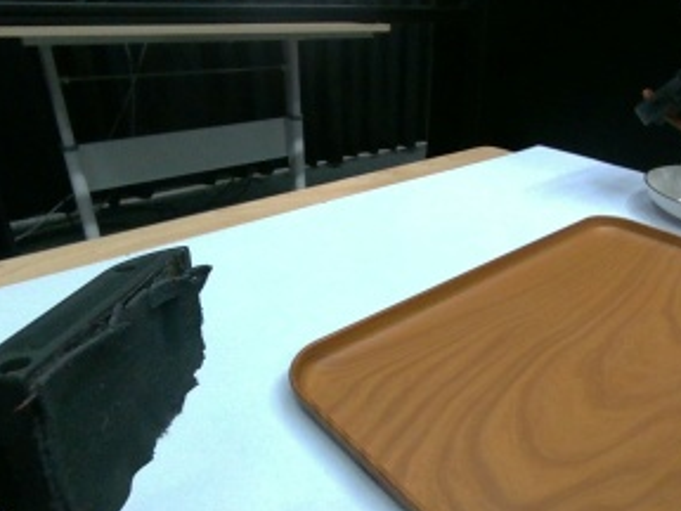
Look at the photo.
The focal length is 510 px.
the point at [166, 117] depth value ... 2.3 m
direct distance the point at [606, 72]–the point at [195, 126] ... 1.8 m
the point at [195, 126] camera range ... 2.3 m
the point at [559, 69] vs the point at [537, 502] nearer camera ... The point at [537, 502]
the point at [216, 107] → the point at [355, 93] length ... 0.7 m
the point at [216, 107] vs the point at [606, 72] farther ... The point at [216, 107]
sensor-to-point at [355, 93] distance ... 2.7 m
